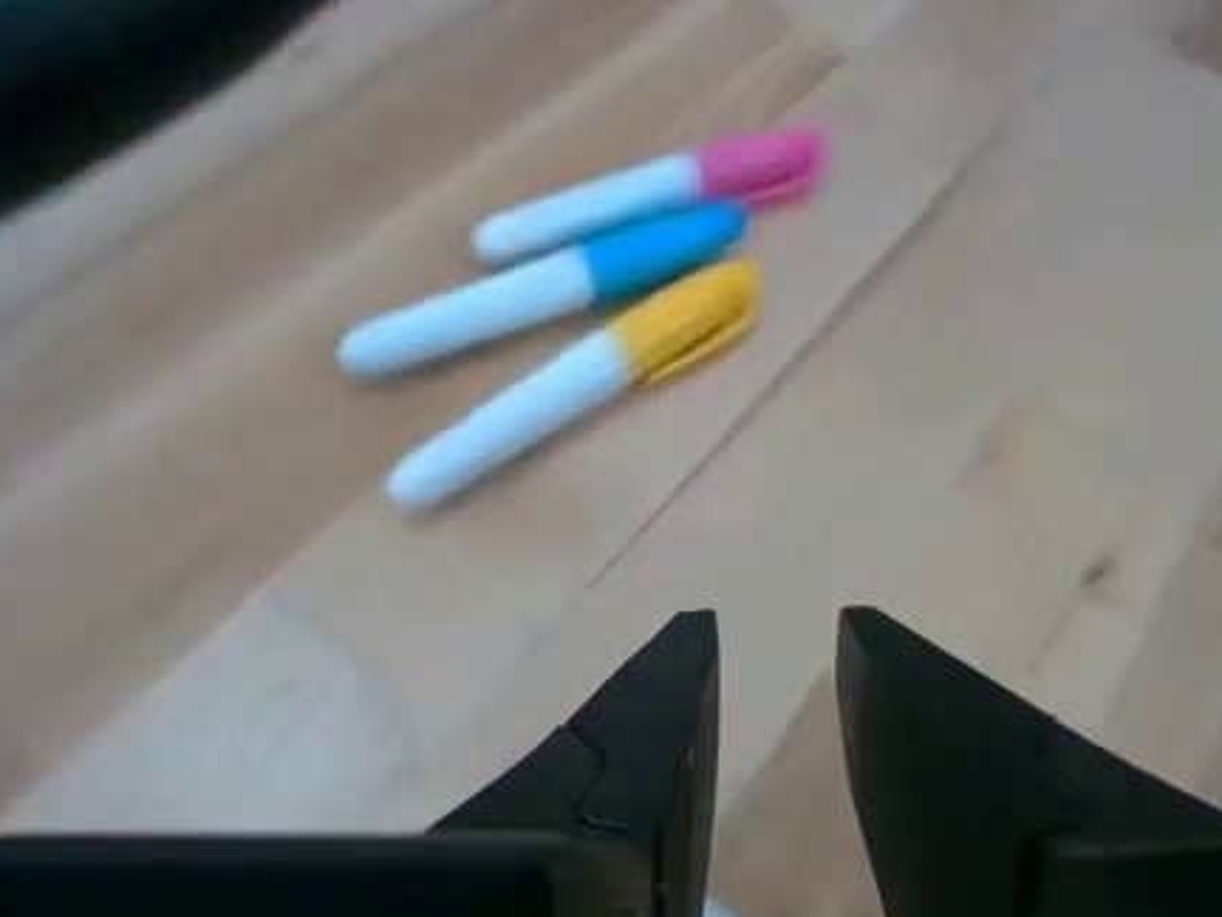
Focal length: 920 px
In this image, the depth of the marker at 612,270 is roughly 0.187 meters.
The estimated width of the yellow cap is 0.016 meters.
